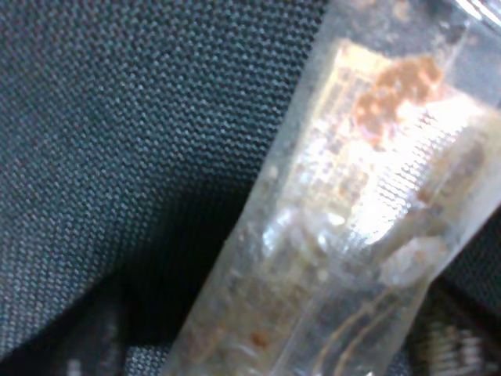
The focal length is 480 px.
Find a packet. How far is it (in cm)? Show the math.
Position in the image: (351, 212)
Opposite edges: (262, 169), (453, 258)
Size in pixels = sqrt((453 - 262)**2 + (258 - 169)**2) = 211 px
True size ~ 3.7 cm
Distance = focal length * true size / size in pixels = 480 * 3.7 / 211 = 8.4 cm
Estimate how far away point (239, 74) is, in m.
0.101
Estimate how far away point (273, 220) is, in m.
0.087
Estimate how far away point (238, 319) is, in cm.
9.2
